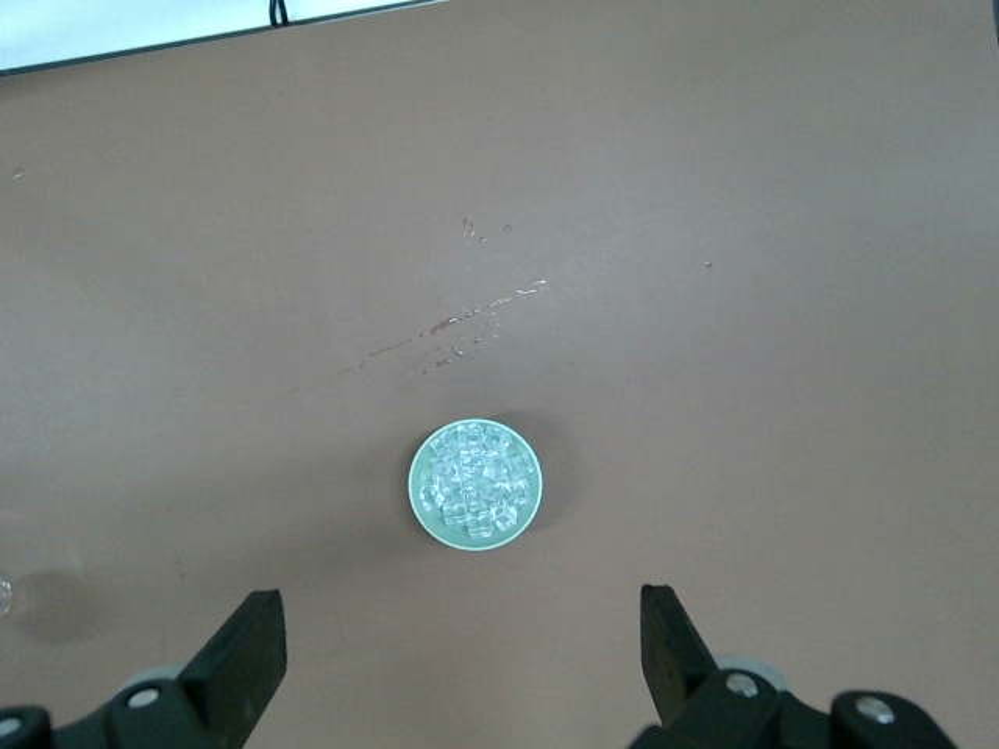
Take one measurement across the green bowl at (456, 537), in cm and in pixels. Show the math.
Real size ≈ 13.6 cm
Edge pixels: (408, 484), (542, 484)
Size in pixels = 542 − 408 = 134 px
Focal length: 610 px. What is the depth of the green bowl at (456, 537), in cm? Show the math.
Depth = focal length × real size / size in pixels = 610 × 13.6 / 134 = 61.9 cm
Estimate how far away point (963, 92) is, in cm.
64.7
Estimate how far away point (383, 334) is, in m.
0.648
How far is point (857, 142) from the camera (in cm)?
64.8
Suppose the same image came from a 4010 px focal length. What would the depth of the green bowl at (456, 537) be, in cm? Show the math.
Depth = focal length × real size / size in pixels = 4010 × 13.6 / 134 = 407.0 cm
